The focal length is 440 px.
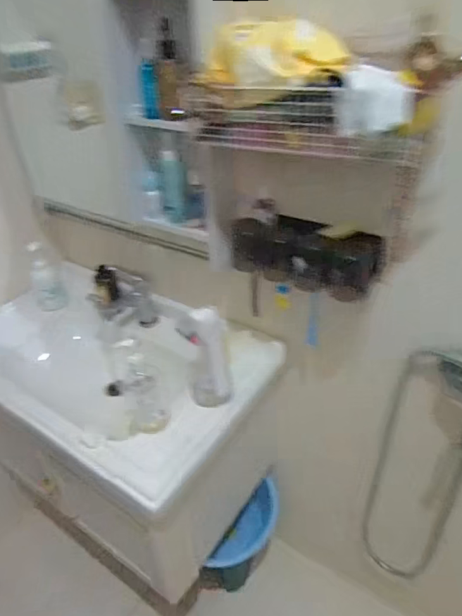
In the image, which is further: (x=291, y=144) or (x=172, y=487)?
(x=172, y=487)

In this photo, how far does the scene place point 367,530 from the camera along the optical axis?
109.3 centimetres

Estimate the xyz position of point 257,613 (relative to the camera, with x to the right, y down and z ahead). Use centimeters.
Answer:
(7.7, 87.7, 125.3)

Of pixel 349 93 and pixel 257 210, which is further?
pixel 257 210

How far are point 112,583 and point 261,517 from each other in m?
0.522

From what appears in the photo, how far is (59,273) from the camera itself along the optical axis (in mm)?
1249

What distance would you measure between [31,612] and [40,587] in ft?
0.209

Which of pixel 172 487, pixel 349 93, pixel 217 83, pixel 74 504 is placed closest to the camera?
pixel 349 93

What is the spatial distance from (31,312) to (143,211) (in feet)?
1.564

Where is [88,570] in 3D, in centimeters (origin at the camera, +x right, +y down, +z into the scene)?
(-43.5, 80.2, 133.3)

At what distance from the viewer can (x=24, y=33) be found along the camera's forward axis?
100.7 centimetres

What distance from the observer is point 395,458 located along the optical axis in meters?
0.999

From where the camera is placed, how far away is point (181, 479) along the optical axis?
783 mm

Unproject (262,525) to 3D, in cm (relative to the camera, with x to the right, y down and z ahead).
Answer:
(8.6, 59.4, 119.5)

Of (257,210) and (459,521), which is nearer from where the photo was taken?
(257,210)

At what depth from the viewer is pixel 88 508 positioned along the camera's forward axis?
1.071 m

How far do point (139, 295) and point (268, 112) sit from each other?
25.88 inches

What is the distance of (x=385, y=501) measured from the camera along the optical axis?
3.442ft

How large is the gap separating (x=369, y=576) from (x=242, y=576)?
36.7 cm

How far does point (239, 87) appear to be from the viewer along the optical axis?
611mm

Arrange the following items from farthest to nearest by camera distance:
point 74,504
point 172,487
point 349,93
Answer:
point 74,504 → point 172,487 → point 349,93

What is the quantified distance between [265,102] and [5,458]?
123.2 centimetres

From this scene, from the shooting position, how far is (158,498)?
75.3cm
